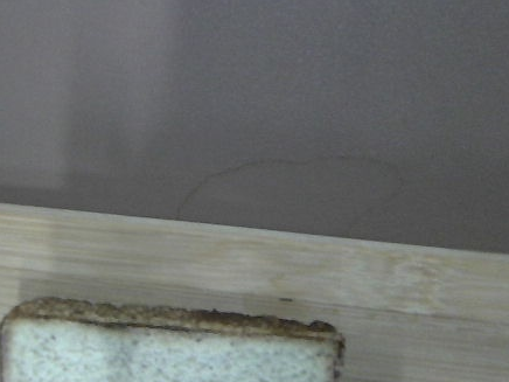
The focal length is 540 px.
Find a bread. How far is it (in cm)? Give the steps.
Position in the image: (72, 354)
Opposite edges: (1, 354), (341, 354)
Apparent size = 341 − 1 = 340 px
Actual size ≈ 10.9 cm
Depth = focal length × actual size / apparent size = 540 × 10.9 / 340 = 17.3 cm
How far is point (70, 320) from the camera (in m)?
0.17
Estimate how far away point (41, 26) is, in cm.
20.8
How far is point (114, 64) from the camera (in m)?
0.20
